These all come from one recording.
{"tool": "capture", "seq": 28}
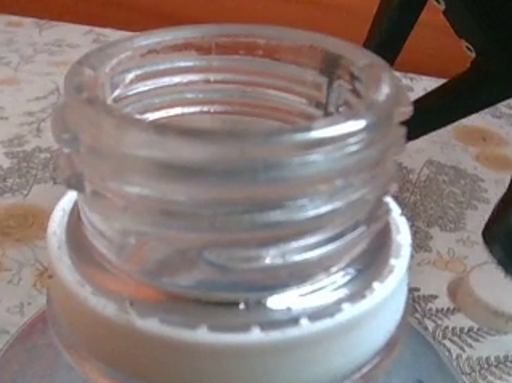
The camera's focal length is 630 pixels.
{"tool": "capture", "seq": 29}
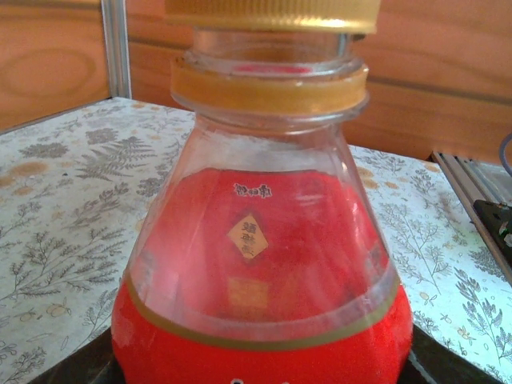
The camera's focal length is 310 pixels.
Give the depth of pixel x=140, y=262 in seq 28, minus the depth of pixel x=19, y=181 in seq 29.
-31.0 centimetres

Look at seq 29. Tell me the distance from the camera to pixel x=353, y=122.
65.9 centimetres

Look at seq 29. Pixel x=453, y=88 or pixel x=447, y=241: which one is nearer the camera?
pixel x=447, y=241

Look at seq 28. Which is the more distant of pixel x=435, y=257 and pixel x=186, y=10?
pixel x=186, y=10

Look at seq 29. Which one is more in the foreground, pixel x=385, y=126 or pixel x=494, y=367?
pixel x=494, y=367

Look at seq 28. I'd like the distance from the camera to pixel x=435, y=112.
20.9 centimetres

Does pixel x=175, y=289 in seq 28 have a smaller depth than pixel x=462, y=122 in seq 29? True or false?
true

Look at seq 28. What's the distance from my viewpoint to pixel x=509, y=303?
27.4 centimetres

